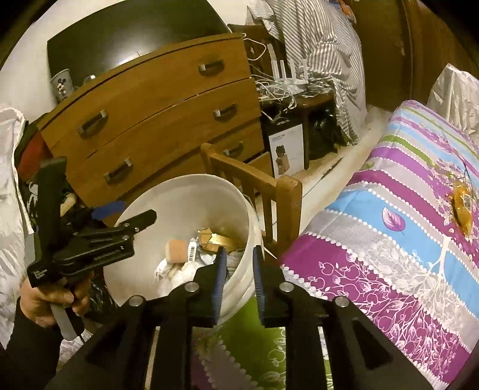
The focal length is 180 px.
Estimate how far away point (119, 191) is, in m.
0.508
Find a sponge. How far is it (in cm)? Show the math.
Position in the image: (177, 250)
Edges: (176, 239), (176, 264)
Size in the image = 264 - 239 = 25 px
Actual size ≈ 4.9 cm
Depth = focal length · actual size / size in the image = 180 · 4.9 / 25 = 35.3 cm
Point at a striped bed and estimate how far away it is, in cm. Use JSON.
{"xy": [389, 249], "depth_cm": 16.9}
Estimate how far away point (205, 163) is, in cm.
39.4
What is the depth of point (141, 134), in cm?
47.4
